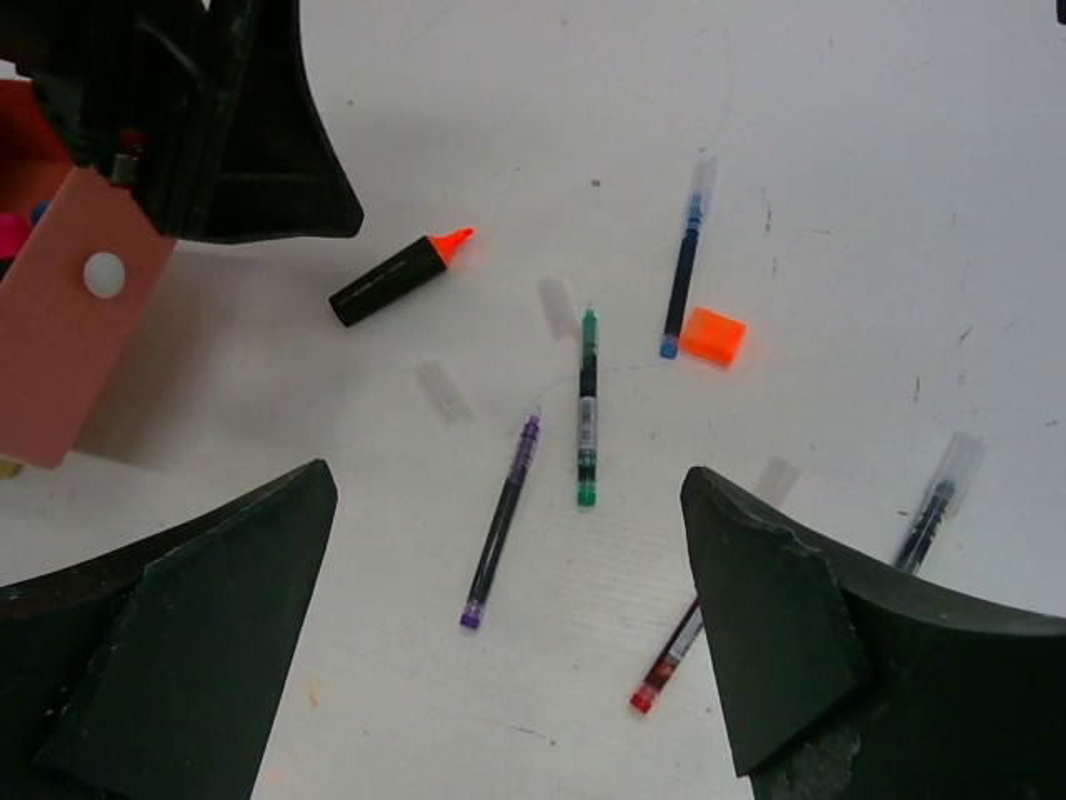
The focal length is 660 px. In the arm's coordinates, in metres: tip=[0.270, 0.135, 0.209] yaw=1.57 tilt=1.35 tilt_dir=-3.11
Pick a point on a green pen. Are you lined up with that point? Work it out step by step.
Green pen: at (588, 409)
Where the gripper would land if it went straight down: (579, 616)
Error right in the image ≈ 0.009 m
Error up in the image ≈ 0.107 m
Image right, in the arm's axes = (cos(yaw), sin(yaw)) = (cos(1.57), sin(1.57)) = (0.001, 1.000)
Image up, in the arm's axes = (-sin(yaw), cos(yaw)) = (-1.000, 0.001)
Move = error right · image right + error up · image up = 0.009 · (0.001, 1.000) + 0.107 · (-1.000, 0.001) = (-0.107, 0.009) m
New position = tip + move = (0.270, 0.135) + (-0.107, 0.009) = (0.163, 0.144) m
Length of the move = √((-0.107)² + 0.009²) = 0.107 m
Lined up (within 0.02 m)? 0.107 ≥ 0.02, so no
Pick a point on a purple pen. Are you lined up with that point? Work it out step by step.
Purple pen: at (503, 520)
Where the gripper would land if it went straight down: (579, 616)
Error right in the image ≈ -0.037 m
Error up in the image ≈ 0.048 m
Image right, in the arm's axes = (cos(yaw), sin(yaw)) = (cos(1.57), sin(1.57)) = (0.001, 1.000)
Image up, in the arm's axes = (-sin(yaw), cos(yaw)) = (-1.000, 0.001)
Move = error right · image right + error up · image up = -0.037 · (0.001, 1.000) + 0.048 · (-1.000, 0.001) = (-0.048, -0.037) m
New position = tip + move = (0.270, 0.135) + (-0.048, -0.037) = (0.222, 0.098) m
Length of the move = √((-0.048)² + (-0.037)²) = 0.061 m
Lined up (within 0.02 m)? 0.061 ≥ 0.02, so no
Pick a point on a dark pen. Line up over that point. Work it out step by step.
Dark pen: at (933, 500)
Where the gripper would land if it went straight down: (579, 616)
Error right in the image ≈ 0.174 m
Error up in the image ≈ 0.050 m
Image right, in the arm's axes = (cos(yaw), sin(yaw)) = (cos(1.57), sin(1.57)) = (0.001, 1.000)
Image up, in the arm's axes = (-sin(yaw), cos(yaw)) = (-1.000, 0.001)
Move = error right · image right + error up · image up = 0.174 · (0.001, 1.000) + 0.050 · (-1.000, 0.001) = (-0.050, 0.174) m
New position = tip + move = (0.270, 0.135) + (-0.050, 0.174) = (0.220, 0.309) m
Length of the move = √((-0.050)² + 0.174²) = 0.181 m
Lined up before the move (within 0.02 m)? 0.181 ≥ 0.02, so no
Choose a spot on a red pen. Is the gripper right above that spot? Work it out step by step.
Red pen: at (667, 659)
Where the gripper would land if it went straight down: (579, 616)
Error right in the image ≈ 0.040 m
Error up in the image ≈ -0.021 m
Image right, in the arm's axes = (cos(yaw), sin(yaw)) = (cos(1.57), sin(1.57)) = (0.001, 1.000)
Image up, in the arm's axes = (-sin(yaw), cos(yaw)) = (-1.000, 0.001)
Move = error right · image right + error up · image up = 0.040 · (0.001, 1.000) + (-0.021) · (-1.000, 0.001) = (0.021, 0.040) m
New position = tip + move = (0.270, 0.135) + (0.021, 0.040) = (0.291, 0.175) m
Length of the move = √(0.021² + 0.040²) = 0.045 m
Lined up (within 0.02 m)? 0.045 ≥ 0.02, so no
